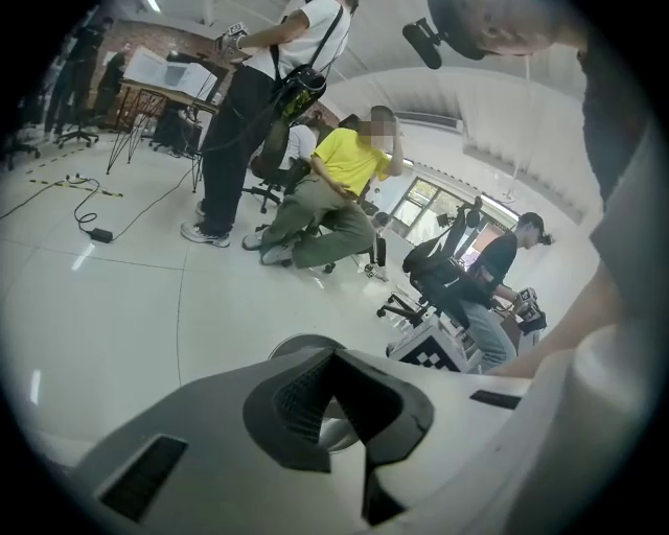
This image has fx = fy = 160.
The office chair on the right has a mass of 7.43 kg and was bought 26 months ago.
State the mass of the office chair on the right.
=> 7.43 kg
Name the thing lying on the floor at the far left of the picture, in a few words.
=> a black power cable
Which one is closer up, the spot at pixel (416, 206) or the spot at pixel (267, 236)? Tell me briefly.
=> The spot at pixel (267, 236).
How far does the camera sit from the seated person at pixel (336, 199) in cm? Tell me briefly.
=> Depth: 82.6 centimetres.
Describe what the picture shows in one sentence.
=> A fisheye view past a gripper's jaws shows several people standing and sitting in a bright indoor workspace with a shiny pale floor.
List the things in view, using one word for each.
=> people, chairs, table, cable, backpack, gripper, floor, windows, cap
